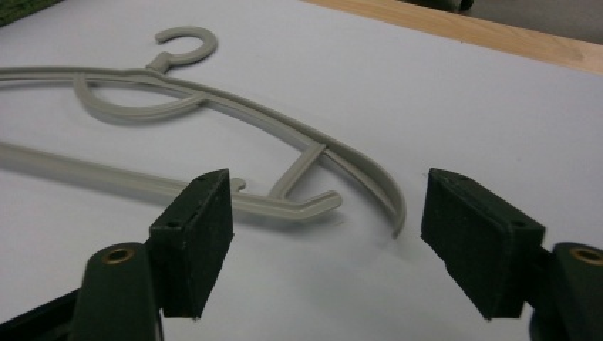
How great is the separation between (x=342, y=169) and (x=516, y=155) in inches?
4.48

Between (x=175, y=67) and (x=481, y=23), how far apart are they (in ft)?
1.000

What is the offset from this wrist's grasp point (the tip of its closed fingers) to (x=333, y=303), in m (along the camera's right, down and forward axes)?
(0.007, 0.055, 0.035)

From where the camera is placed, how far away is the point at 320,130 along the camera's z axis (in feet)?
0.713

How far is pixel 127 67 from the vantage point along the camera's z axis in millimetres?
271

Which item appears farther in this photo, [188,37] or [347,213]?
[188,37]

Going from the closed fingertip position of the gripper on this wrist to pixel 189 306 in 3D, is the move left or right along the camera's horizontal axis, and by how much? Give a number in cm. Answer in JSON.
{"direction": "left", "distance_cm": 3.4}

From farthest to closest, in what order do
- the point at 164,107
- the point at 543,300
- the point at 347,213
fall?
the point at 164,107 > the point at 347,213 > the point at 543,300

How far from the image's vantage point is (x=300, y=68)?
0.261m

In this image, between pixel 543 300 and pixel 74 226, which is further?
pixel 74 226

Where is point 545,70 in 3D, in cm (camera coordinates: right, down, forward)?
(20.0, -8.2, 24.9)

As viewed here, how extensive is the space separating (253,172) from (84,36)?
25.6cm

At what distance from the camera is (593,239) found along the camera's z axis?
16.2 cm

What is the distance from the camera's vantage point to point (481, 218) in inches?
3.02

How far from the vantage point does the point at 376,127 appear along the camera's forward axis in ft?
0.711

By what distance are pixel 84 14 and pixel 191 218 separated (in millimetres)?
383

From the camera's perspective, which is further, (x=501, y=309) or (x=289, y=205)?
(x=289, y=205)

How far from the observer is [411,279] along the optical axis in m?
0.153

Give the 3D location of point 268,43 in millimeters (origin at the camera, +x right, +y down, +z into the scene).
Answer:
(-30, -120, 287)

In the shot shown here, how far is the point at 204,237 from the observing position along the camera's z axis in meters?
0.076

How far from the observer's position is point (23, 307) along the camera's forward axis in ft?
0.493

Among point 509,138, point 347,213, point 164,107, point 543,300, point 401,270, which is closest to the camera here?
point 543,300

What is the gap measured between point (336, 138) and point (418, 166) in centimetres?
5.6

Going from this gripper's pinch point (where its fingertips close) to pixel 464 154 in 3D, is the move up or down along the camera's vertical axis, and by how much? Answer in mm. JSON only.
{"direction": "up", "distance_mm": 19}

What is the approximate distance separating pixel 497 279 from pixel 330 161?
0.435 feet

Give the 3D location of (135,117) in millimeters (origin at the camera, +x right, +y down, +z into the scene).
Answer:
(-121, -40, 227)

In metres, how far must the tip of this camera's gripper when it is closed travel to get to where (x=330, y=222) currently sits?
0.065
